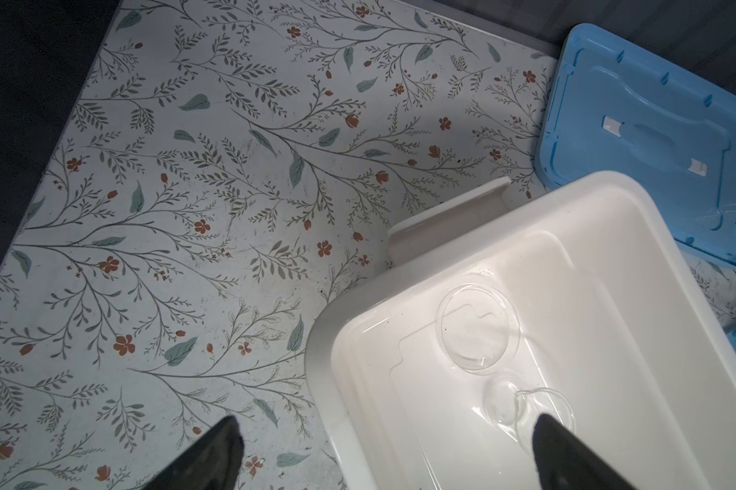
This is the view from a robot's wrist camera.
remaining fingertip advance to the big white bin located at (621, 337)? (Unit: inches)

4.6

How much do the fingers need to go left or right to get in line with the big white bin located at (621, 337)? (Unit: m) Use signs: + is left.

-0.183

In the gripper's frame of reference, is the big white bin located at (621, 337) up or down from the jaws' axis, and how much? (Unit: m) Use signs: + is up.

-0.062

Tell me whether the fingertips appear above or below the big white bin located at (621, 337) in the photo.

below

